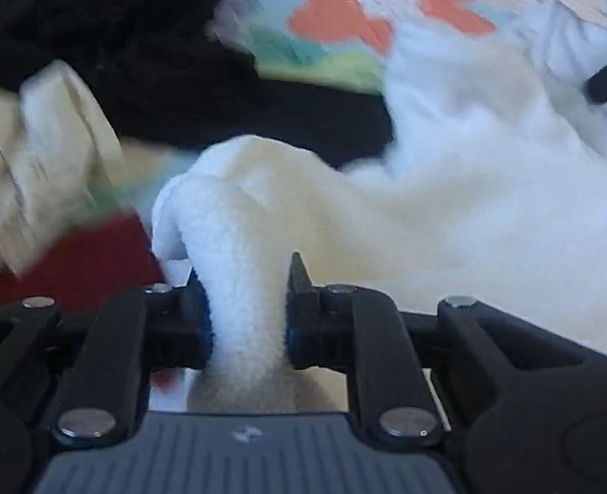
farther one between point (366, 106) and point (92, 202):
point (366, 106)
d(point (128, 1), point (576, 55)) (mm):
291
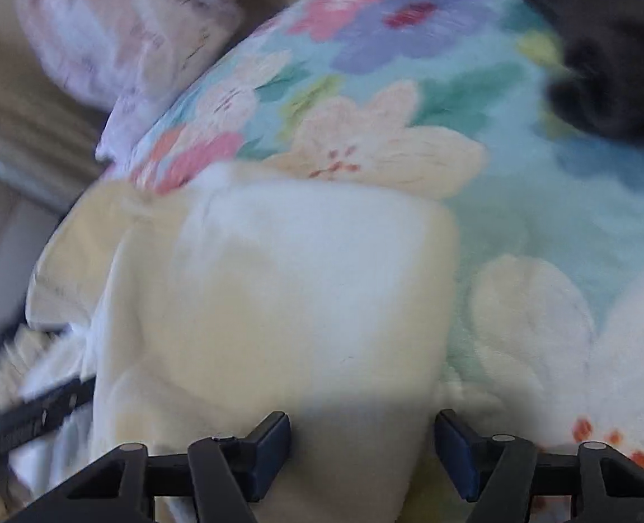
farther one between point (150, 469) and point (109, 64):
point (109, 64)
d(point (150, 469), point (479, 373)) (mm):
108
